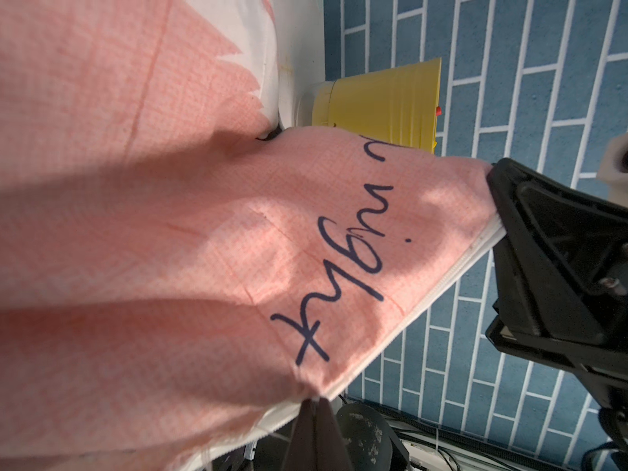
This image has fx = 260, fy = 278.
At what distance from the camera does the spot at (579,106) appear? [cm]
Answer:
33.0 centimeters or so.
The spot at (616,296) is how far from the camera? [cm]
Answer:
Somewhere near 10.4 centimeters.
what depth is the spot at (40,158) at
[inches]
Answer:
Roughly 2.5 inches from the viewpoint.
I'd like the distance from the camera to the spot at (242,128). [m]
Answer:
0.140 meters.
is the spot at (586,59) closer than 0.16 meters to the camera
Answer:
No
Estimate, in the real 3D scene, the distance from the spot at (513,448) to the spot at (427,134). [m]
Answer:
About 0.577 meters, straight-line.
